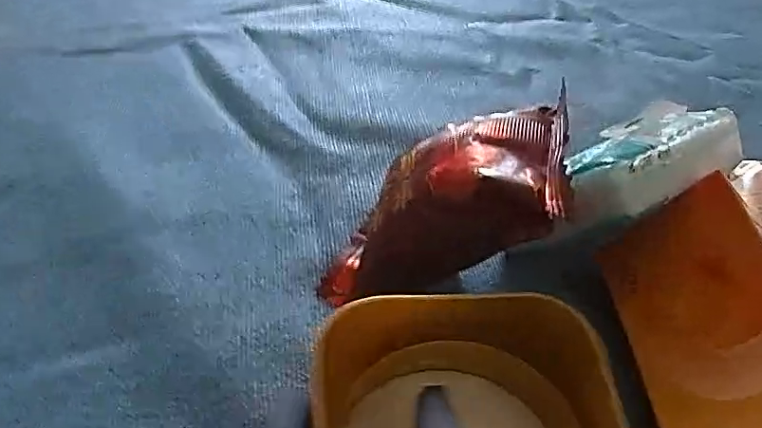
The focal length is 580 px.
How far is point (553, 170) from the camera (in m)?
0.126
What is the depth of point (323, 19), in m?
0.270
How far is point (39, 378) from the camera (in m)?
0.133
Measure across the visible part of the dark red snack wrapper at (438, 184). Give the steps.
True size ≈ 3.4 cm
Endpoints: (420, 142), (473, 263)
Size in the image = √((473 - 420)² + (263 - 142)²) = 132 px
